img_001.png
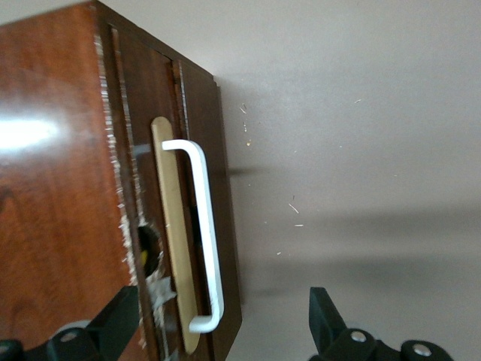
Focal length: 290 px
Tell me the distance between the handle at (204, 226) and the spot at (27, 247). 13.7 centimeters
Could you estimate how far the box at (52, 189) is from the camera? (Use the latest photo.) 20.7 centimeters
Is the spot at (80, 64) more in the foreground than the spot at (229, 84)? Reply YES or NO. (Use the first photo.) YES
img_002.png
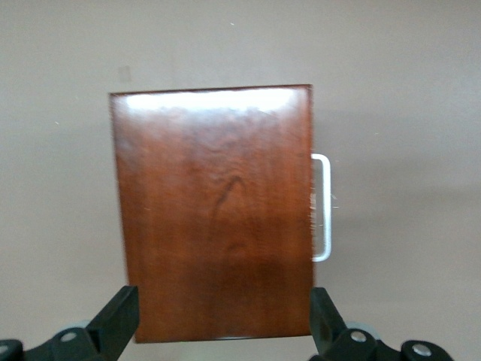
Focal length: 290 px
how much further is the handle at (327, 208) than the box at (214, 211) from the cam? 21.0 centimeters
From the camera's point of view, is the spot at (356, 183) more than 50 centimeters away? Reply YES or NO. YES
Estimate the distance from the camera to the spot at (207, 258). 39.2 centimeters
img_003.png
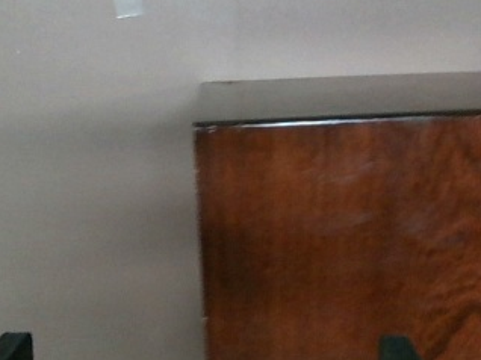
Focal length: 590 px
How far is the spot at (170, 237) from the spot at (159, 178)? 5.7 centimeters
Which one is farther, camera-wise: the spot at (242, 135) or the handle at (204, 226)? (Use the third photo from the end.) the spot at (242, 135)
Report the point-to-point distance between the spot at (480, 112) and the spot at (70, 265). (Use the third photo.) 38.7 centimeters
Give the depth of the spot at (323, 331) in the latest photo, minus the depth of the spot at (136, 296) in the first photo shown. 19.7 centimeters
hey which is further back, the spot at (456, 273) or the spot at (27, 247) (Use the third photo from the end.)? the spot at (456, 273)
